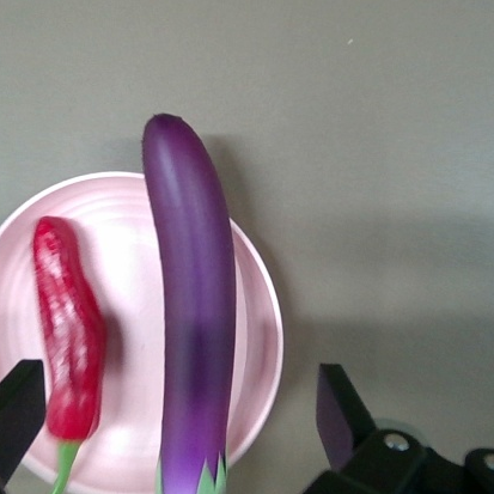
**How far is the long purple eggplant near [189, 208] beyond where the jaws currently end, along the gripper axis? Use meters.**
0.061 meters forward.

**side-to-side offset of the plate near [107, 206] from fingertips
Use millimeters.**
From here, 54 millimeters left.

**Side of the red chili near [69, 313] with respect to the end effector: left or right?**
Should be left.

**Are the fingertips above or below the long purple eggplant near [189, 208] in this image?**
In the image, the fingertips are below the long purple eggplant near [189, 208].

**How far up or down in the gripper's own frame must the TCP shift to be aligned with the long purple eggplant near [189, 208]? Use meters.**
Shift 0.060 meters up.

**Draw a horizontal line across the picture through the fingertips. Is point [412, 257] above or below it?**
Point [412, 257] appears above the fingertips in the picture.

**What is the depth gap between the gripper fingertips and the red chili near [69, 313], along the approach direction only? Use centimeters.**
Approx. 10.2 centimeters.

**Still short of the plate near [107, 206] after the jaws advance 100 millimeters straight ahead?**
yes

